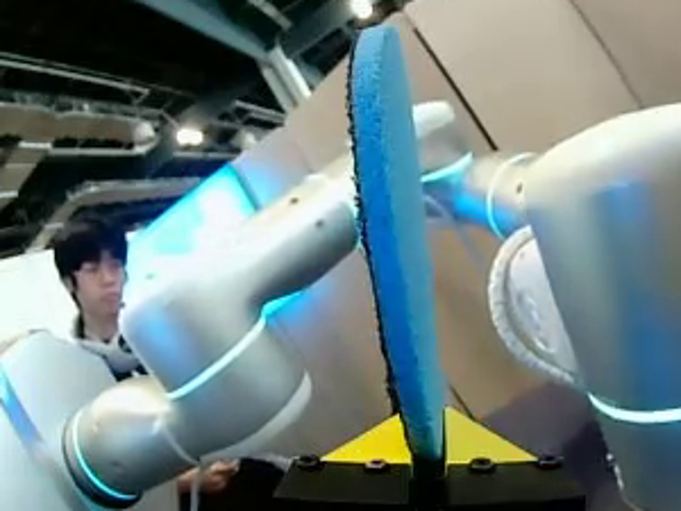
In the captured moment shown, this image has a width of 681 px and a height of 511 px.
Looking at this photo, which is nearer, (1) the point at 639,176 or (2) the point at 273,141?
(1) the point at 639,176

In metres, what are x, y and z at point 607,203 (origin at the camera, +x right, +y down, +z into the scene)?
(0.091, -0.018, 0.145)

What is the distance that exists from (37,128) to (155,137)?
1880 mm

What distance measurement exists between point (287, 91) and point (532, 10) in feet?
15.863

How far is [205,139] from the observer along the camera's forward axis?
672.0 centimetres

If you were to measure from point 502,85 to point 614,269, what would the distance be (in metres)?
1.649

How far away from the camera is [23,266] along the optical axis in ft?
8.637

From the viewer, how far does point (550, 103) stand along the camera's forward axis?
1607 millimetres

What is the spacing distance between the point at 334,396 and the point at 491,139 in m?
1.395

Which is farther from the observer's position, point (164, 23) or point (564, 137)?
point (164, 23)

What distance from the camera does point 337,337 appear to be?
7.181ft

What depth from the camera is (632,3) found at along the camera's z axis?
58.21 inches

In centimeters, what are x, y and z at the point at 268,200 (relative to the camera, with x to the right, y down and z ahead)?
(-32.1, -23.7, 210.2)

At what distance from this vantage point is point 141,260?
211.6 centimetres

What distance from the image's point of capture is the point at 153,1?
4.022m

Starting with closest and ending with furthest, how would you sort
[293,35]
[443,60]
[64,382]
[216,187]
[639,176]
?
[639,176]
[64,382]
[443,60]
[216,187]
[293,35]

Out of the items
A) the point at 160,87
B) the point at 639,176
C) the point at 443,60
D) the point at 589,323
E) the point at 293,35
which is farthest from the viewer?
the point at 293,35

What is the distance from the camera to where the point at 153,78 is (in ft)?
17.759

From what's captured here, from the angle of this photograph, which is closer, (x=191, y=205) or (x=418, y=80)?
(x=418, y=80)

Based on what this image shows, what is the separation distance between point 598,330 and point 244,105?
23.477 feet

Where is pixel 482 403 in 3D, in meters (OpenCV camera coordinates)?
(0.595, 0.647, 1.936)

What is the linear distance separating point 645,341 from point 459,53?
65.17 inches

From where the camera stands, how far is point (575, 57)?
5.307 feet
